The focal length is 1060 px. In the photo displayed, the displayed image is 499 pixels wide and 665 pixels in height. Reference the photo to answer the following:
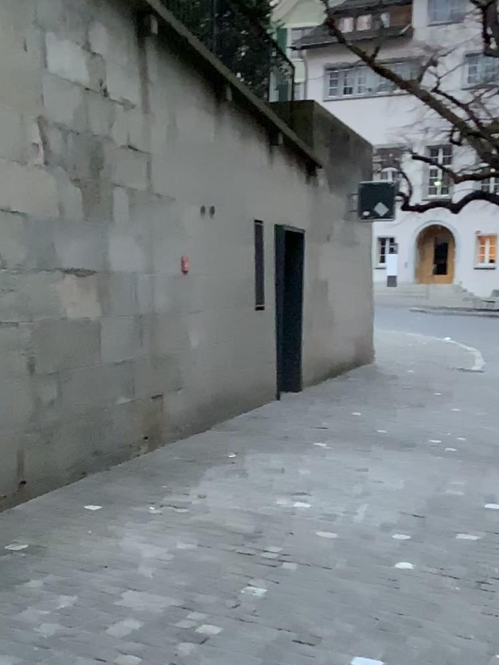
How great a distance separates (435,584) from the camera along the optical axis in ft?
14.8

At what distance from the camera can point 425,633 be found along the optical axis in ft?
12.7

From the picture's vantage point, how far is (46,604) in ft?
13.0

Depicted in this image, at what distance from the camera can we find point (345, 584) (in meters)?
4.45
